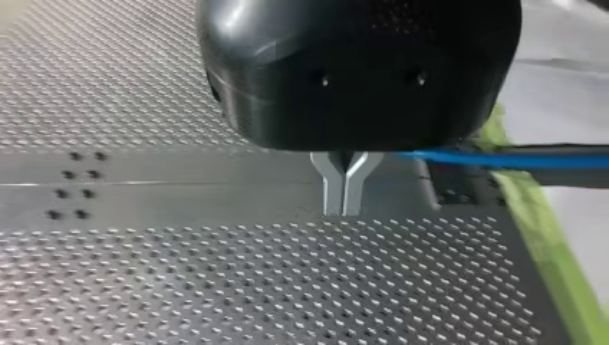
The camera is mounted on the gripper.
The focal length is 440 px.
- Report the depth value at the spot at (x=96, y=214). Answer in a sentence.
- From the viewpoint of this photo, the spot at (x=96, y=214) is 0.497 m away.
- Compared with the spot at (x=540, y=36), is the spot at (x=277, y=154) closer to the camera? (Y/N)
- Y
- Which one is deeper in the image, the spot at (x=443, y=312) or the spot at (x=61, y=59)? Answer in a sentence.
- Out of the spot at (x=61, y=59) and the spot at (x=443, y=312), the one further from the camera is the spot at (x=61, y=59).
- What's the distance to the spot at (x=142, y=46) from the camera position? Answer in a sentence.
- Looking through the camera, the spot at (x=142, y=46) is about 0.707 m away.
